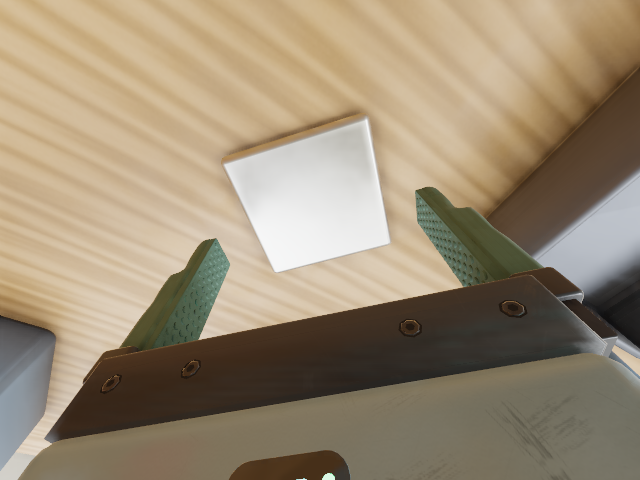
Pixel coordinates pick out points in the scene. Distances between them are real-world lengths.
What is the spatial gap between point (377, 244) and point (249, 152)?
0.337 ft

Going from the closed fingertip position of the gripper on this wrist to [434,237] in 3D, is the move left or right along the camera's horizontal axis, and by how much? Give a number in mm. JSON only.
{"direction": "right", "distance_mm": 55}

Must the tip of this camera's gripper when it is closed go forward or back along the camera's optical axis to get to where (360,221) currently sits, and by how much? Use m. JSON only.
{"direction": "forward", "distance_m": 0.028}

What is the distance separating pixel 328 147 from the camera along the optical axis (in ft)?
0.508

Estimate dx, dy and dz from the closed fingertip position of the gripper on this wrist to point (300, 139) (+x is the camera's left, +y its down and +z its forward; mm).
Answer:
(9, -51, 0)

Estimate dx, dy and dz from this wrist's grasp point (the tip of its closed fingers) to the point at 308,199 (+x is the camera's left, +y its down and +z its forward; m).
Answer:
(0.005, -0.020, 0.019)

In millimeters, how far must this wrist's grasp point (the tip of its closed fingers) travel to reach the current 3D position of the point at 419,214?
55

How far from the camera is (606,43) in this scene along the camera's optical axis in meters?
0.139

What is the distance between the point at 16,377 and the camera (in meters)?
0.205

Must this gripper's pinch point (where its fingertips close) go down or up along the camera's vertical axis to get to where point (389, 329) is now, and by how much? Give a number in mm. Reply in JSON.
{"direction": "down", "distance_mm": 25}

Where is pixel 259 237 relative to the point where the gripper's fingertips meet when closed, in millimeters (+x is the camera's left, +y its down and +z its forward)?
(39, 4, 32)

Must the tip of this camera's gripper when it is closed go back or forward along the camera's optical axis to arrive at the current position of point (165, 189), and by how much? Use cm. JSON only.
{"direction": "forward", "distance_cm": 2.1}

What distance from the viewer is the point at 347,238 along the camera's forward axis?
18.7 cm

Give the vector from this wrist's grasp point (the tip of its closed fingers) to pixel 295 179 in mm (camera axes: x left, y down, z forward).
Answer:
(13, -31, 12)

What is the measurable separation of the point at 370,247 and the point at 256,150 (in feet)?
0.322

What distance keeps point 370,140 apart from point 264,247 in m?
0.098

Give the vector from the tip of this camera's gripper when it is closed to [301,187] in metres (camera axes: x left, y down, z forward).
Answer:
(0.009, -0.026, 0.014)

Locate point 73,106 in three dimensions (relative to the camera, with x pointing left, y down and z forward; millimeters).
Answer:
(134, -73, 148)

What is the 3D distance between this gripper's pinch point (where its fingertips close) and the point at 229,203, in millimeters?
66

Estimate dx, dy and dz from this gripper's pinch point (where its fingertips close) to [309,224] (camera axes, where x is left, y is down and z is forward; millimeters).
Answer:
(5, -5, 28)
